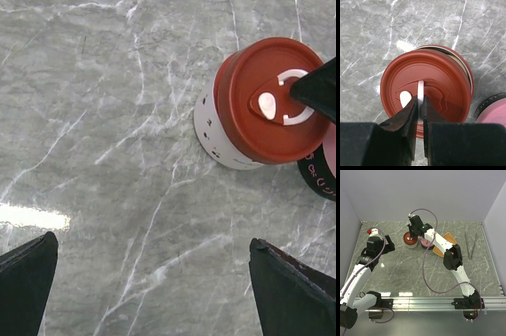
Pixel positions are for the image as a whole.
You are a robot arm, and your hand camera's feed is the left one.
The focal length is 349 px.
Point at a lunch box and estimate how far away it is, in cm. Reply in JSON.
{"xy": [217, 133], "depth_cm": 34.5}
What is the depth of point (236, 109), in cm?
30.1
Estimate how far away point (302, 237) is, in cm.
41.6
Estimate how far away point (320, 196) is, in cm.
43.3
